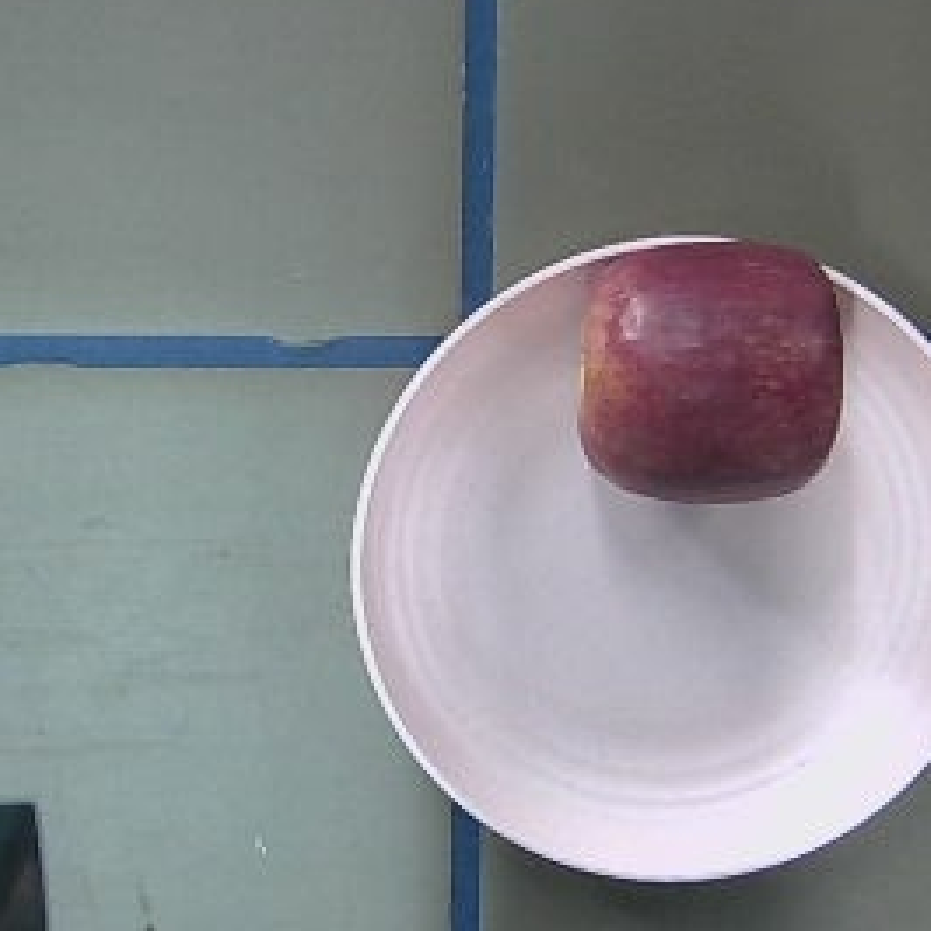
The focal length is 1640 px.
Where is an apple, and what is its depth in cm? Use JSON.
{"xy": [708, 334], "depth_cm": 43.6}
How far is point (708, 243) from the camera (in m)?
0.46
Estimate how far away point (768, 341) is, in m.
0.43
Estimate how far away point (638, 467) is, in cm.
45.0
